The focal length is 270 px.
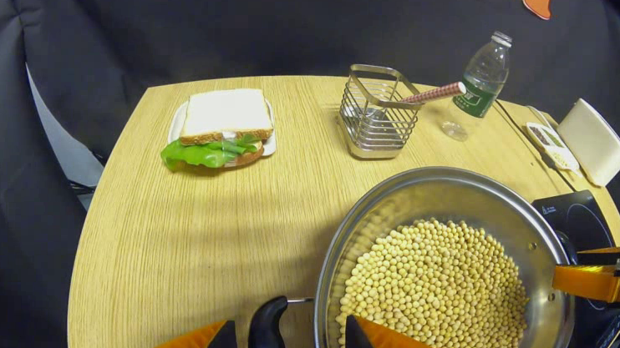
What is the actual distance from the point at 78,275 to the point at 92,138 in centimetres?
56.4

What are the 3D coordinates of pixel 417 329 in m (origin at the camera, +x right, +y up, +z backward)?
(0.095, -0.144, -0.176)

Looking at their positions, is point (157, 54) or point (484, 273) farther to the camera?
point (157, 54)

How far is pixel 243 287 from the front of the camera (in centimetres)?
20.6

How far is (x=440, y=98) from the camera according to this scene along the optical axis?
24.7cm

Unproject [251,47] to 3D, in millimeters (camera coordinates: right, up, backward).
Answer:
(-116, 311, -502)

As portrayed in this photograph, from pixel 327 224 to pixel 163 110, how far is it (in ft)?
1.097

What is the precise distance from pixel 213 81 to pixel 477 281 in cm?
54.0

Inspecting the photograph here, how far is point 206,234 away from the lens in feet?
0.780

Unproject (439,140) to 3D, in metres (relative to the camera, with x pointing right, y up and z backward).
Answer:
(0.208, 0.064, -0.390)

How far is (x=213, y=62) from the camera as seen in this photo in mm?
518

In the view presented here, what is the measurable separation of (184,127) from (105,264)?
0.625 ft

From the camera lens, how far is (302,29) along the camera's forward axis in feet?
1.570

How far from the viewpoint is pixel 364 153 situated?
1.059 feet

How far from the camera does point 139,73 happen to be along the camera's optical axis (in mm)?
501

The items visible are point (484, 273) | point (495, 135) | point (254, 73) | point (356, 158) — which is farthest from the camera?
point (254, 73)

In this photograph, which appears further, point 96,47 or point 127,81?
point 127,81

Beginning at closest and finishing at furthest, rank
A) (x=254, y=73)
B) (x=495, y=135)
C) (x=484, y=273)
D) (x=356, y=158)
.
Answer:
(x=484, y=273) < (x=356, y=158) < (x=495, y=135) < (x=254, y=73)

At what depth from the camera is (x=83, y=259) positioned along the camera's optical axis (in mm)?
190

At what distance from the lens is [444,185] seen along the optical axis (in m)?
0.223

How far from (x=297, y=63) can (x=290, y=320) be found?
555 millimetres

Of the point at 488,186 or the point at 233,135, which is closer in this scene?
the point at 488,186

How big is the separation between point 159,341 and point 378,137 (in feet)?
1.099
